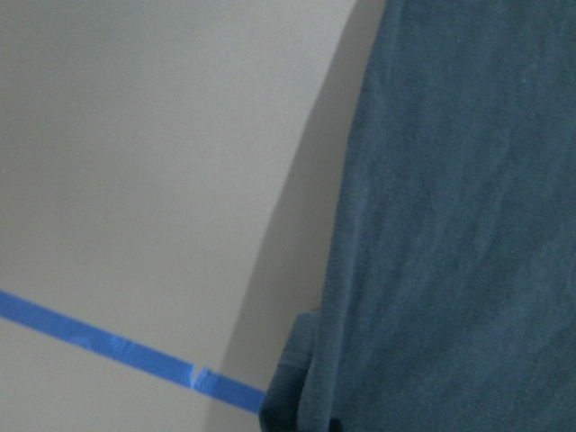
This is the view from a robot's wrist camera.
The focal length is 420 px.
<question>Camera distance of the surface at x=170, y=234?</question>
<answer>around 18.0 cm</answer>
<question>How far away from the viewer does the surface at x=396, y=202 sit?</question>
<answer>around 18.7 cm</answer>
<question>Report the depth value at the surface at x=255, y=337.</question>
<answer>around 18.2 cm</answer>
<question>Tell me how far into the scene the surface at x=477, y=151 sits, measured from the camera.</question>
<answer>around 19.5 cm</answer>
<question>Depth reading at the surface at x=126, y=315?</question>
<answer>around 17.7 cm</answer>
